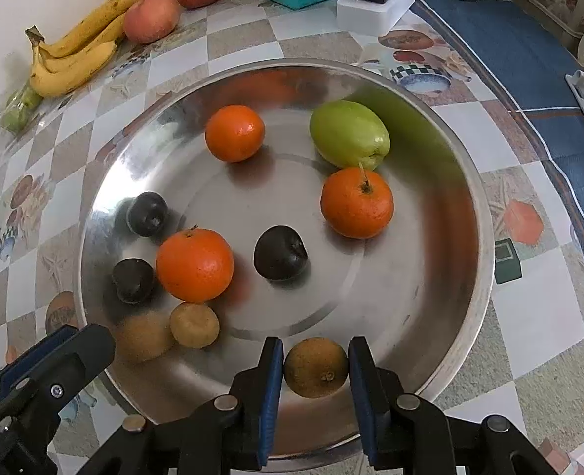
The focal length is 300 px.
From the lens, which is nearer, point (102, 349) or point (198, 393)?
point (102, 349)

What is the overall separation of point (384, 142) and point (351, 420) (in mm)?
137

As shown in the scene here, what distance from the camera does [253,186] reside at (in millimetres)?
186

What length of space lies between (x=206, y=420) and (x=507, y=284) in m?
0.16

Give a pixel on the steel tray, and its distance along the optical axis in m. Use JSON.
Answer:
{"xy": [471, 186], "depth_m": 0.128}

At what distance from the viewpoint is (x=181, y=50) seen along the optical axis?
266 millimetres

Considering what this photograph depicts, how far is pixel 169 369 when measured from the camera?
5.85 inches

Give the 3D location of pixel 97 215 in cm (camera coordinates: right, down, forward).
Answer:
(-12.8, -1.8, 17.0)

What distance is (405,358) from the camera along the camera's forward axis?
12.6 cm

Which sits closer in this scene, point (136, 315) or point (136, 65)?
point (136, 315)

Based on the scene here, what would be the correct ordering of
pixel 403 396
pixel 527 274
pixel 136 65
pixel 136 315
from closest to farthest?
pixel 403 396
pixel 527 274
pixel 136 315
pixel 136 65

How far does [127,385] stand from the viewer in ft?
0.41

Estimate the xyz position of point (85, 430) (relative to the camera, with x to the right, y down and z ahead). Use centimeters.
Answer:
(-15.3, 13.2, 14.6)

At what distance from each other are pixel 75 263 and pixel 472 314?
8.57 inches

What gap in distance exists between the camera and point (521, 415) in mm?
109

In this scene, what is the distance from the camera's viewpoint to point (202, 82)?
18.7 centimetres

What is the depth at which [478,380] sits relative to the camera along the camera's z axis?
0.404 feet

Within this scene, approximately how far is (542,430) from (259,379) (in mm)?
166
